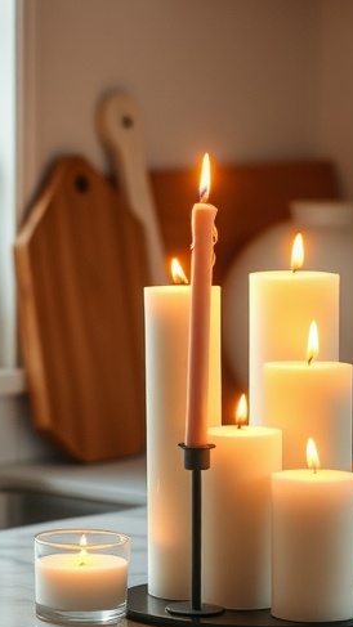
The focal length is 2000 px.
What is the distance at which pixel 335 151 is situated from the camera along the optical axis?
3.03 m

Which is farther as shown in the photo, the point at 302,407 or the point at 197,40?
the point at 197,40

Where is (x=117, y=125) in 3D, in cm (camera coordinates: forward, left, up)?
(265, 8, 25)

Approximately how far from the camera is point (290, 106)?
2.99 m

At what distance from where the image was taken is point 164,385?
1683 millimetres

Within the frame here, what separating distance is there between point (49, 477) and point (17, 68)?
512 millimetres

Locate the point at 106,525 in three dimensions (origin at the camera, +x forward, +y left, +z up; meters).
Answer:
(2.11, 0.07, -0.22)

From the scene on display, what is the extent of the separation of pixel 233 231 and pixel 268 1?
0.36 metres

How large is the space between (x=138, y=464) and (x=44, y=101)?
48 centimetres

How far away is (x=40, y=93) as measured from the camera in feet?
8.41

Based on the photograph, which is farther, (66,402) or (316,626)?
(66,402)

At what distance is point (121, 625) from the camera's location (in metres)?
1.67

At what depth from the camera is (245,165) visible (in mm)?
2906

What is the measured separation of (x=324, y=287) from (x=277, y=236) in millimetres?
1056

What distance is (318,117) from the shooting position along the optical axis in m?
3.04

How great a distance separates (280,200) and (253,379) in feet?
3.96

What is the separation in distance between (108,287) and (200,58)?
1.31 feet

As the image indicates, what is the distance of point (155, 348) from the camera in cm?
168

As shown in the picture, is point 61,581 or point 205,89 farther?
point 205,89

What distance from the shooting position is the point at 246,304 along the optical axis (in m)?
2.74

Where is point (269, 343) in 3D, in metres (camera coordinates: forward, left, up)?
(1.73, -0.08, -0.03)
